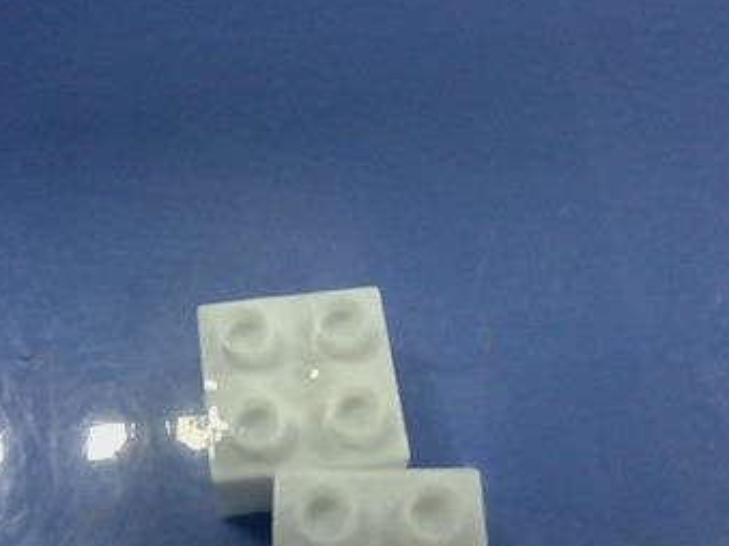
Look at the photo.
Can you see whether pixel (235, 506) or pixel (689, 209) is farther from the camera?
[1] pixel (235, 506)
[2] pixel (689, 209)
2
Camera-to-pixel (93, 293) range?
[1] 11 cm
[2] 63 cm
[3] 19 cm
[4] 35 cm
3
is pixel (24, 540) closer than 10 cm to the camera
[1] Yes
[2] No
2
How long would a straight line from pixel (166, 106) to pixel (235, 506) be?
[1] 9 cm
[2] 5 cm
1
Figure out whether pixel (429, 362) or pixel (332, 110) is nearer the camera.
[1] pixel (429, 362)
[2] pixel (332, 110)
1
